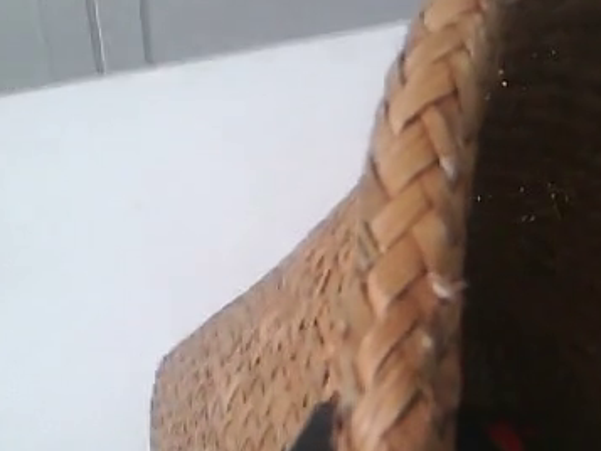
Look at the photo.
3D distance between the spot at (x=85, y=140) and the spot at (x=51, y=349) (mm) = 199
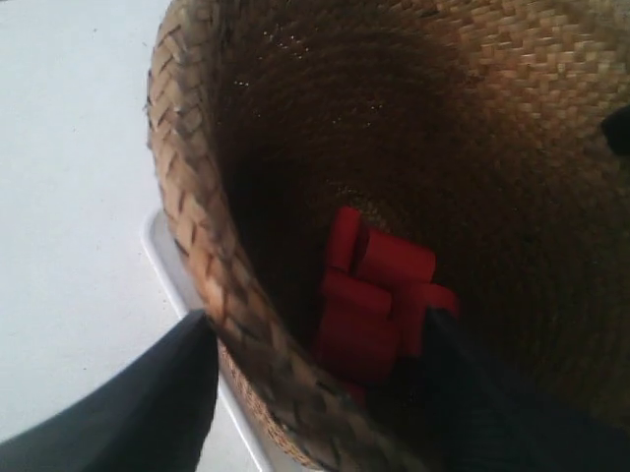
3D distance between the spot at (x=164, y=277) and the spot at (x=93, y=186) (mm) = 94
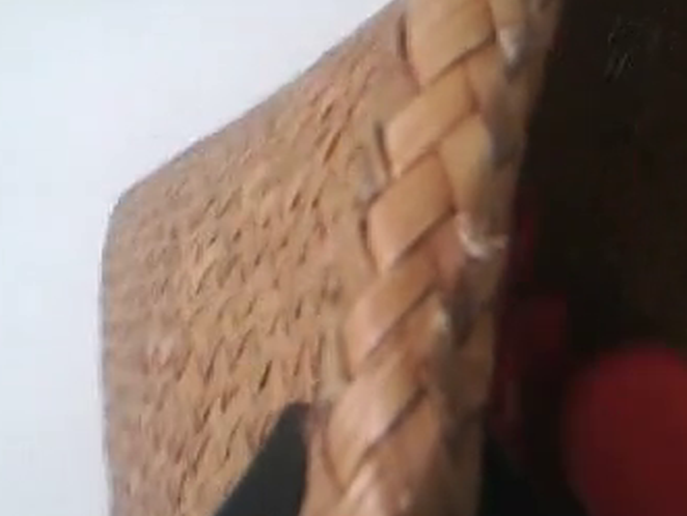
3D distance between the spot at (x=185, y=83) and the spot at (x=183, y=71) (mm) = 12
